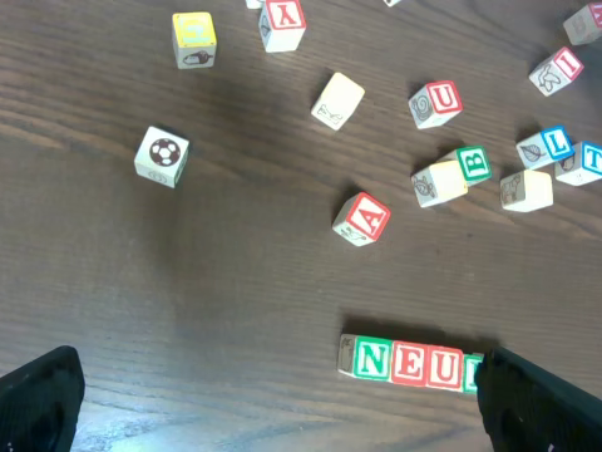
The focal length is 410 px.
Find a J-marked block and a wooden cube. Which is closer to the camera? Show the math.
J-marked block: at (332, 108), depth: about 33.8 cm
Wooden cube: at (556, 73), depth: about 40.9 cm
Compare the depths: 33.8 < 40.9
Closer: J-marked block
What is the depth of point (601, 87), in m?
0.456
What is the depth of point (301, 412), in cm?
30.5
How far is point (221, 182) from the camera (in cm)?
32.6
